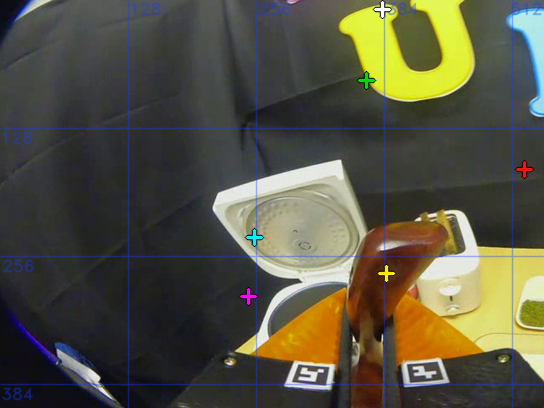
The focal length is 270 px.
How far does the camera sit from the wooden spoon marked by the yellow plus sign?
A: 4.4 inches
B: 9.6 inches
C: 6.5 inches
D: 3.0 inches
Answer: D: 3.0 inches
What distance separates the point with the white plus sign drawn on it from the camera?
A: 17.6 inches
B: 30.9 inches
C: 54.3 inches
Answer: A: 17.6 inches
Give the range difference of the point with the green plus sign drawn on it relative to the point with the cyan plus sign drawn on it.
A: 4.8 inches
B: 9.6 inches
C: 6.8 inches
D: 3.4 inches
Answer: A: 4.8 inches
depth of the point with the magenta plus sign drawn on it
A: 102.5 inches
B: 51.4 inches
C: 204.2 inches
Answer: B: 51.4 inches
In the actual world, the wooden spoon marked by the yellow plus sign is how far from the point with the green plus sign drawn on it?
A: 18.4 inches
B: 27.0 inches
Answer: B: 27.0 inches
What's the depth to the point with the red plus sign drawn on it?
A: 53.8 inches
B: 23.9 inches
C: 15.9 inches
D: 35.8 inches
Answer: C: 15.9 inches
